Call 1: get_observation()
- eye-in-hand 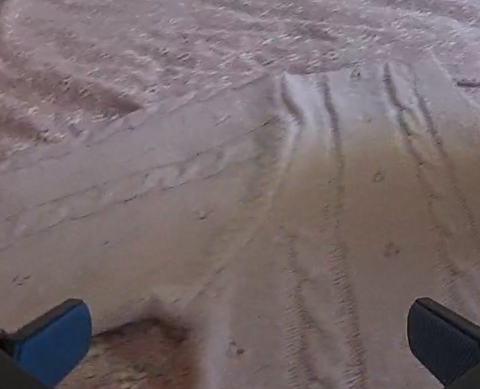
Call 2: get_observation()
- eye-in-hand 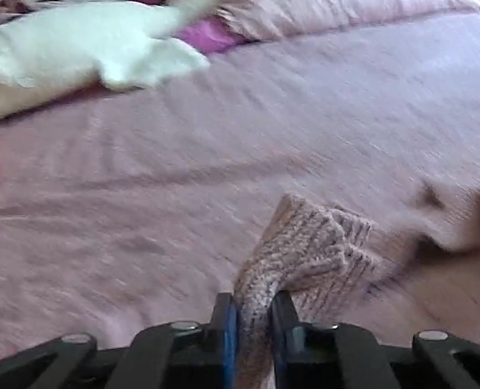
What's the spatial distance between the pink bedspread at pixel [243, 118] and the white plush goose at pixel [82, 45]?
Best guess: 19.5 inches.
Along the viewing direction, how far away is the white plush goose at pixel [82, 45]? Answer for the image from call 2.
Looks like 37.9 inches.
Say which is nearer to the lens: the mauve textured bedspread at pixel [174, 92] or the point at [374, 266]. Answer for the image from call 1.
Pretty sure it's the point at [374, 266].
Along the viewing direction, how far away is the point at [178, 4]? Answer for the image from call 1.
It's about 19.2 inches away.
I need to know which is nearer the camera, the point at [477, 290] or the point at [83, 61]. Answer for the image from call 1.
The point at [477, 290] is nearer.
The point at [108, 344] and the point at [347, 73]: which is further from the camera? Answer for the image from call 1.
the point at [347, 73]
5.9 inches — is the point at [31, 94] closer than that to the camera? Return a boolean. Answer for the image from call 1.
False
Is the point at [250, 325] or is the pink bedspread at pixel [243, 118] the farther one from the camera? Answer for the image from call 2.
The pink bedspread at pixel [243, 118], it's more distant.
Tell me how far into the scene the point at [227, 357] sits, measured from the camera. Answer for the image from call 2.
It's about 3.9 inches away.
